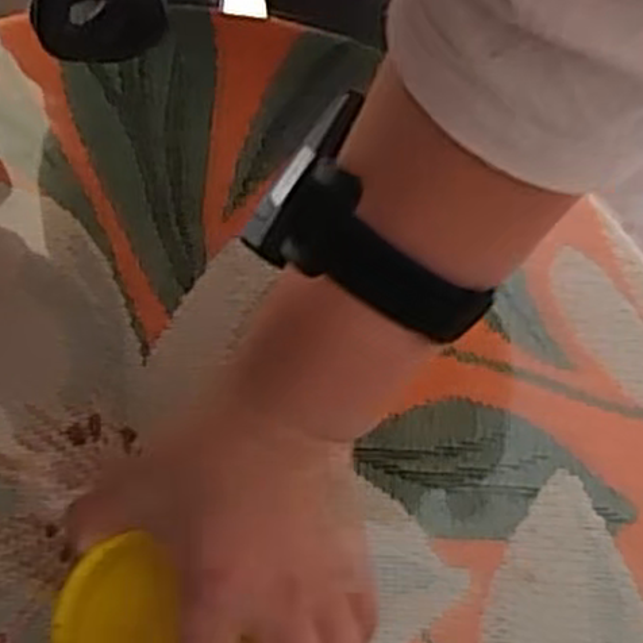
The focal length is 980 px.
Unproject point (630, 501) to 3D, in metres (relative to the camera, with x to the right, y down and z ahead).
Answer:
(0.133, 0.079, 0.432)

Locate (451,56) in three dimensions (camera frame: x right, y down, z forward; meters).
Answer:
(0.035, -0.073, 0.289)

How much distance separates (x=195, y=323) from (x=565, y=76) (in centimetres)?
23.1

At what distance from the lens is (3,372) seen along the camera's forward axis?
44.9 centimetres

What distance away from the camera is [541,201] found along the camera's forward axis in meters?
0.32

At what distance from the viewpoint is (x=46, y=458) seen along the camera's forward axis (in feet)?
1.42

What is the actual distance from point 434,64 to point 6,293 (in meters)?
0.26

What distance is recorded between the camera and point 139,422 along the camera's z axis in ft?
1.45

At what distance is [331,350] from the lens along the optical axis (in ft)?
1.08

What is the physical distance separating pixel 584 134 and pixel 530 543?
0.20 meters

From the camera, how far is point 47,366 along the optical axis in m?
0.45

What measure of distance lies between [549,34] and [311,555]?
0.18 meters

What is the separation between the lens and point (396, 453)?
43.9 centimetres

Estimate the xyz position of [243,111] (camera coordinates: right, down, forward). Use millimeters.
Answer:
(-41, -105, 512)

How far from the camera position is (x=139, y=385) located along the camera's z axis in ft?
1.47

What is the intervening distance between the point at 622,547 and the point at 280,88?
27.8 centimetres

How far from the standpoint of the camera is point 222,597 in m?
0.33
